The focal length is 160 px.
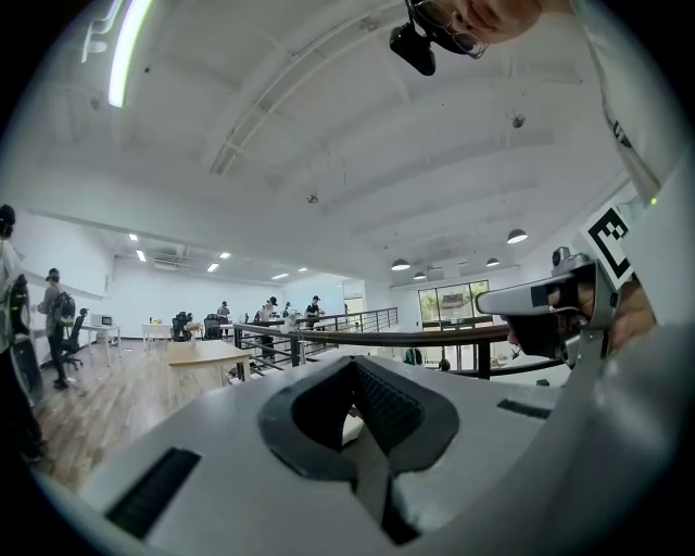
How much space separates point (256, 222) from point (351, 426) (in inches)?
130.87

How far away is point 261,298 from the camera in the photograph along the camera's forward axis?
20.862 feet

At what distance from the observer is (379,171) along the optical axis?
3.001 metres

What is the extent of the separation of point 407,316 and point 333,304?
3645 millimetres

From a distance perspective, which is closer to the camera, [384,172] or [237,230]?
[237,230]

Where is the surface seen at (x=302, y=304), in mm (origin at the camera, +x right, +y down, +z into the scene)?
(-1731, 1082, 6022)

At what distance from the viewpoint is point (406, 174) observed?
2991 mm

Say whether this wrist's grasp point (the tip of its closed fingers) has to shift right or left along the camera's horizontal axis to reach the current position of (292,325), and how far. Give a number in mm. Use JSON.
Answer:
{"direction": "left", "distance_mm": 317}

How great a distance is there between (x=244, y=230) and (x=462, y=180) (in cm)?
478.9

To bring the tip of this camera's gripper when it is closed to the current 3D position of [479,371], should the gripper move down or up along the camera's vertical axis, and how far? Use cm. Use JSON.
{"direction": "down", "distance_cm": 42.6}

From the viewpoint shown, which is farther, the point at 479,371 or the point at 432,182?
the point at 432,182

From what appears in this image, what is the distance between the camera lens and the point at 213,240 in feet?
7.040

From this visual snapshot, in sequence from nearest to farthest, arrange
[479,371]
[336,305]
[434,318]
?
[479,371] < [336,305] < [434,318]

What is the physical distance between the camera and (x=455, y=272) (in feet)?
19.722

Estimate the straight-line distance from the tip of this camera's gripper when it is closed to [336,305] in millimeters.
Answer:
5985

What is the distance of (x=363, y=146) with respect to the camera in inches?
94.08

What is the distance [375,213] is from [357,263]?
5.902ft

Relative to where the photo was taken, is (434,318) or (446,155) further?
(434,318)

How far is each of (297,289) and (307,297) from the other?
540 millimetres

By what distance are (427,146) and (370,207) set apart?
2087 mm

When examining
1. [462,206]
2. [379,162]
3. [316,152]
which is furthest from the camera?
[462,206]

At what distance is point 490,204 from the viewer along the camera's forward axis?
3.600 m

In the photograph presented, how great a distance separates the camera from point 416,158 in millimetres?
2652

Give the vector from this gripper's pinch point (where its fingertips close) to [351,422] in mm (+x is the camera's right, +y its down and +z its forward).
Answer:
(4, 504, 387)

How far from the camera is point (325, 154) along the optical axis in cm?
241.4

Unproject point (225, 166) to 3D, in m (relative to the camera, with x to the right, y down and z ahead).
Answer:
(-2.022, -1.807, 2.017)

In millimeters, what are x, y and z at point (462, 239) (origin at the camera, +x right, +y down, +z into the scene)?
(4396, -1419, 5502)
